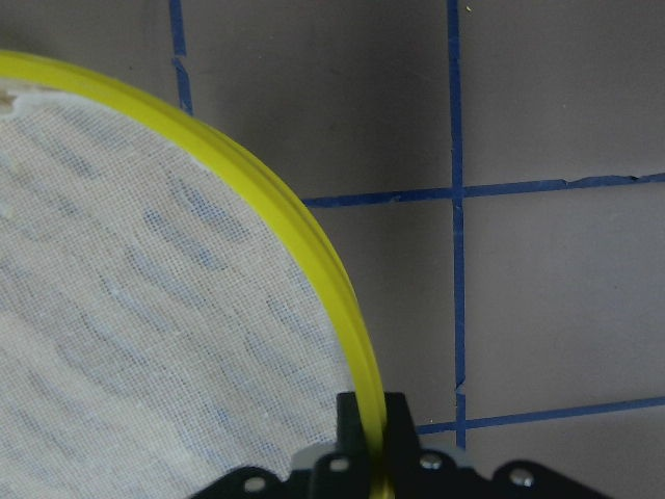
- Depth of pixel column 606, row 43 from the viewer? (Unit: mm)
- Approx. 434 millimeters
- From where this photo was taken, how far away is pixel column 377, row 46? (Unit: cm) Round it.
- Approx. 42 centimeters
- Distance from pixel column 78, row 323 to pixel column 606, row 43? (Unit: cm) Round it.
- Approx. 48 centimeters
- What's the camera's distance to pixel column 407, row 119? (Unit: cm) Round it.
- Approx. 43 centimeters
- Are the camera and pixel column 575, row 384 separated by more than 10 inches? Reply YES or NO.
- YES
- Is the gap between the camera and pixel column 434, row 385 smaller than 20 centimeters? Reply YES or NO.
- NO
